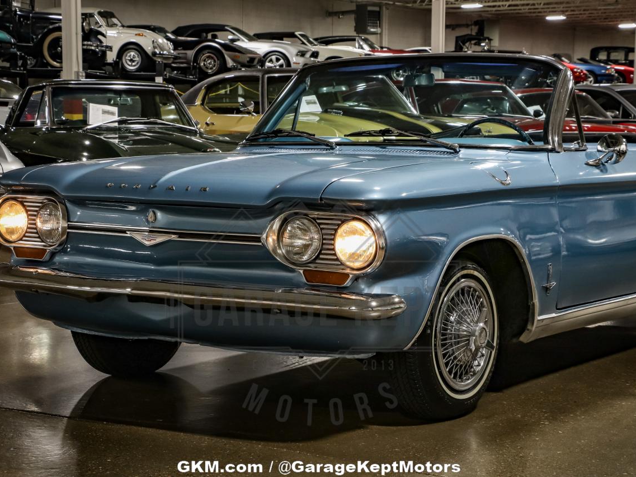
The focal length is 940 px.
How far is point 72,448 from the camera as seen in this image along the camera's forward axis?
129 inches

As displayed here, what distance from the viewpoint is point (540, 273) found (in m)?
3.76

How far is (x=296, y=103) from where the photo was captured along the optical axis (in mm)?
4633

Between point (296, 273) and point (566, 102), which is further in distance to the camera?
point (566, 102)

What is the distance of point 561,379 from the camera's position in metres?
4.31

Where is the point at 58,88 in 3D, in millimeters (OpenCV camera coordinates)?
(-2352, -1358, 8521)

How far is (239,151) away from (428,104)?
35.9 inches

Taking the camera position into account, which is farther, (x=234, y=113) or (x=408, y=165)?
(x=234, y=113)

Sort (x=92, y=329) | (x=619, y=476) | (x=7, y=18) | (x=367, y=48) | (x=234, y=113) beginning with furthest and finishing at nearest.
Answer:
(x=367, y=48) > (x=7, y=18) > (x=234, y=113) > (x=92, y=329) > (x=619, y=476)

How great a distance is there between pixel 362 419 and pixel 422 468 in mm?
562

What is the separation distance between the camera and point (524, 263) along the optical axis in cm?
368

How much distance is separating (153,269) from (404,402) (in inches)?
40.8

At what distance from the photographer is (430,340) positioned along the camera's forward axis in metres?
3.34

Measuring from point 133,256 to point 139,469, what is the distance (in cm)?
79

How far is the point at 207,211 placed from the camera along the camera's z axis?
3284mm

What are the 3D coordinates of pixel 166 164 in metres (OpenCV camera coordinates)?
(-0.60, -0.29, 3.73)

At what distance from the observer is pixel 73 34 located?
13.0 m

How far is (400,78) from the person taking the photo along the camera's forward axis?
4468 millimetres

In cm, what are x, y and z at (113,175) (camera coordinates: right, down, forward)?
(-78, -24, 357)

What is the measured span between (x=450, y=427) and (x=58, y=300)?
1551mm

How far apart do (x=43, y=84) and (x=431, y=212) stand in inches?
244

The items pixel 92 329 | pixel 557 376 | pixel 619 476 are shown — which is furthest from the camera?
pixel 557 376

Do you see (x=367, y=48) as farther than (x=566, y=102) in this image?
Yes
